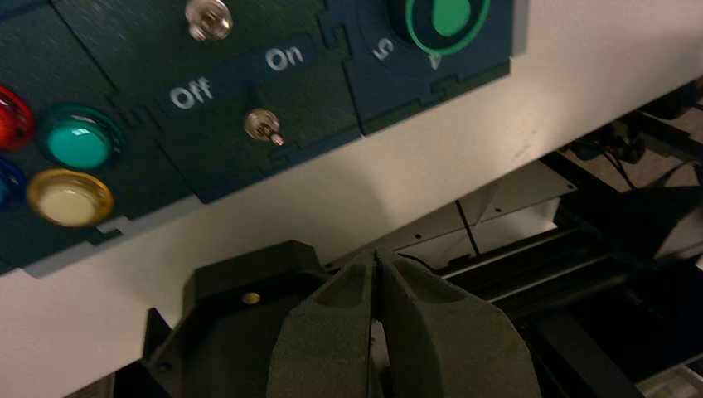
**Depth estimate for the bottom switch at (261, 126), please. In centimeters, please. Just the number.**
18.6

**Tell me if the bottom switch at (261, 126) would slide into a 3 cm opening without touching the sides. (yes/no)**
Yes.

